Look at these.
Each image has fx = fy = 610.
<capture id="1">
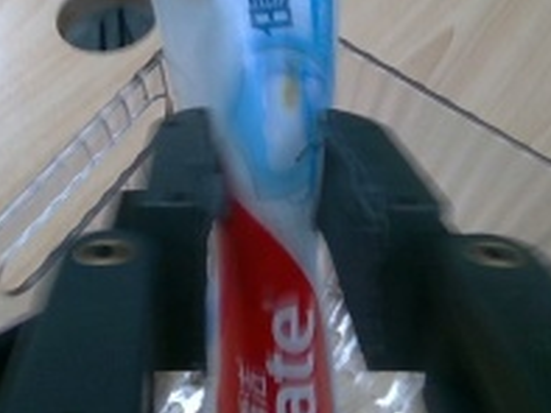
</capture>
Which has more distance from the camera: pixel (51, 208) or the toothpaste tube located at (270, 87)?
Pixel (51, 208)
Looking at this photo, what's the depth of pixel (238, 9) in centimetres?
9.3 cm
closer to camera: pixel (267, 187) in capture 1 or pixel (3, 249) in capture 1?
Pixel (267, 187) in capture 1
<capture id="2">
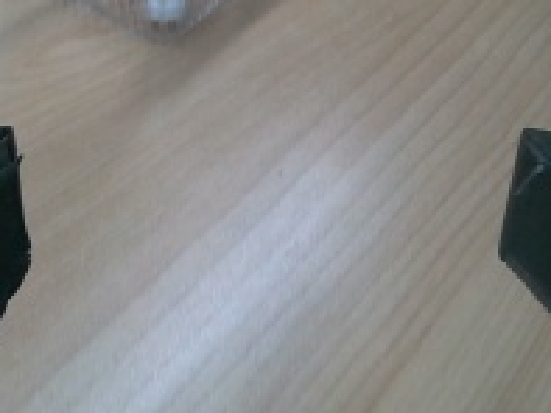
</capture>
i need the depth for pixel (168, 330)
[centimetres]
18.5 cm
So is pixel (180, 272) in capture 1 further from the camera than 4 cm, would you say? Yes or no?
Yes
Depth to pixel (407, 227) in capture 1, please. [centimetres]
8.1 cm
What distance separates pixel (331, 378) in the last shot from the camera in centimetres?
18.4 cm
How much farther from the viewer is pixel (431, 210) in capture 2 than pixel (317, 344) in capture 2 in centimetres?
3.1 cm
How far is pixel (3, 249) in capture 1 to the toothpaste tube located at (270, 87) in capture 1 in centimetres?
16.8 cm
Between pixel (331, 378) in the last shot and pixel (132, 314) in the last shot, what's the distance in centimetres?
6.3 cm
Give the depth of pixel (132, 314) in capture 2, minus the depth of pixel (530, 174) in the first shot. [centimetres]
-6.6 cm
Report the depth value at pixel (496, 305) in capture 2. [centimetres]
20.3 cm
